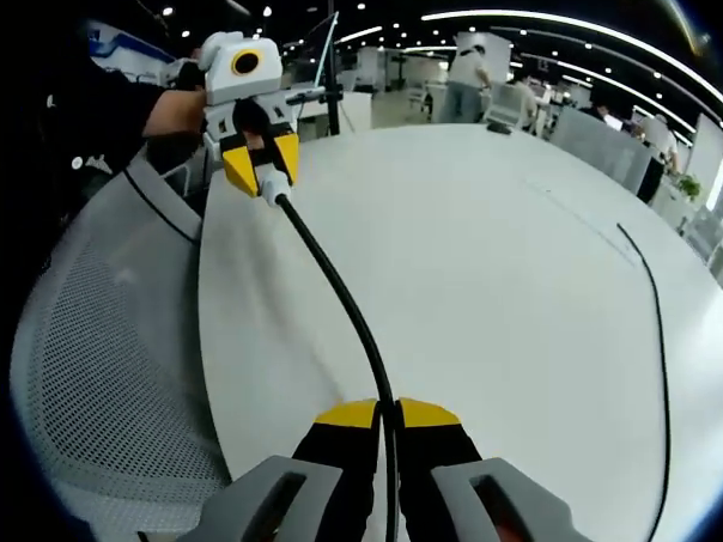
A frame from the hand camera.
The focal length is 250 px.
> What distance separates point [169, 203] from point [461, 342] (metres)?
Point [169, 203] and point [461, 342] are 0.429 metres apart.
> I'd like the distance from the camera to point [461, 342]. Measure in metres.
The estimated depth of point [461, 342] from the camera is 0.188 metres.
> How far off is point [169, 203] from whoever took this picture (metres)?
Point [169, 203] lies at roughly 0.300 metres from the camera.
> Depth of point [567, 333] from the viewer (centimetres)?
Point [567, 333] appears at a camera distance of 17.8 centimetres.
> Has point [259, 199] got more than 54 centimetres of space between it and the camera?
no
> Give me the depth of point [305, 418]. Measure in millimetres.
From the lens, point [305, 418] is about 153 millimetres away.
